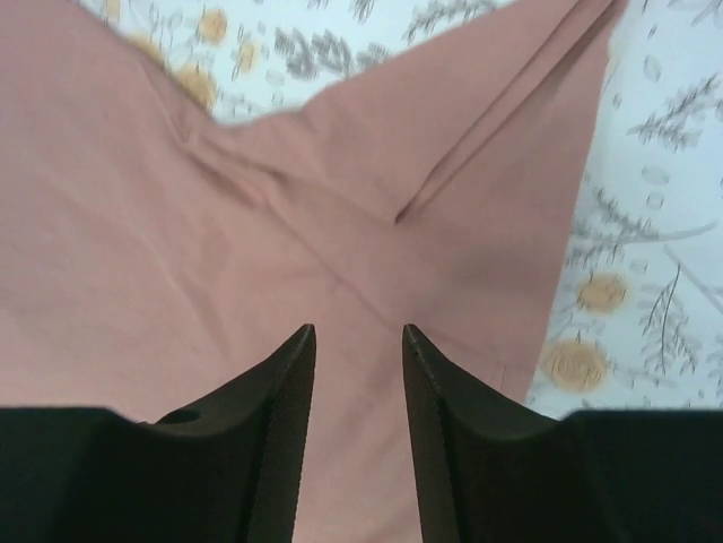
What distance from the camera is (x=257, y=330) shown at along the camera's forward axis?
0.279m

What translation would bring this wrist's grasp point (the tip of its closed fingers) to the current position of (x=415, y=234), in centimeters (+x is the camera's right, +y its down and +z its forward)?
(3.0, -4.1, 8.6)

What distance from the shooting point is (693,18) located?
18.2 cm

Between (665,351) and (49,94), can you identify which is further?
(49,94)

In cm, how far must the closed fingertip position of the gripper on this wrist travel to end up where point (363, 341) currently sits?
11.0

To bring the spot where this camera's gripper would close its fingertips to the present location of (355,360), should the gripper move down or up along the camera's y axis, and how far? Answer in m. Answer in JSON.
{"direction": "down", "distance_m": 0.030}

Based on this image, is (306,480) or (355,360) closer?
(355,360)

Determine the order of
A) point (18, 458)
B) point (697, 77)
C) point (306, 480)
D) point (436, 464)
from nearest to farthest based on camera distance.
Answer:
point (18, 458) → point (436, 464) → point (697, 77) → point (306, 480)

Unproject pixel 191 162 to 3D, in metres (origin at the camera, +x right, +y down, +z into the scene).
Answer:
(-0.104, -0.070, 0.270)

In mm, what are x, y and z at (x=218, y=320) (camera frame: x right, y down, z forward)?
(-93, 28, 287)

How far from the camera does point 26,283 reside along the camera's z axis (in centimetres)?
33.6

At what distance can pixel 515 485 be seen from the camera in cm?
5.0

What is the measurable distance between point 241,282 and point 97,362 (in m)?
0.147

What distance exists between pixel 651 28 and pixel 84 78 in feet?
1.041

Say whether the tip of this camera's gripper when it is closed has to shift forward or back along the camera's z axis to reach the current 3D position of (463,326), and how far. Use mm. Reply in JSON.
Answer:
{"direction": "forward", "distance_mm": 87}

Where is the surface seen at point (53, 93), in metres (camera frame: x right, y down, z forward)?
(-0.205, -0.122, 0.292)

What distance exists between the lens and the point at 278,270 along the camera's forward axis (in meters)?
0.266

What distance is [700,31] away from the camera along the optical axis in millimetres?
182

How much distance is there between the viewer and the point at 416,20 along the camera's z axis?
0.705ft

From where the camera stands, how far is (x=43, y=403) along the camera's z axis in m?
0.358

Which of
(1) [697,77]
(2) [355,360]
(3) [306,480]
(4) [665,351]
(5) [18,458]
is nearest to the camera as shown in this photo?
(5) [18,458]

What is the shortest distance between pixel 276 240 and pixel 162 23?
0.144 metres

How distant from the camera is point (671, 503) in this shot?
1.15 inches

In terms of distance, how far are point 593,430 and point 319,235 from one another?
0.226 meters

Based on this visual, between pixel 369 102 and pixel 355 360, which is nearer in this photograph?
pixel 369 102

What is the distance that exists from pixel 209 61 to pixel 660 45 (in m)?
0.226

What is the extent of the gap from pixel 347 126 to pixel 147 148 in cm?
13.4
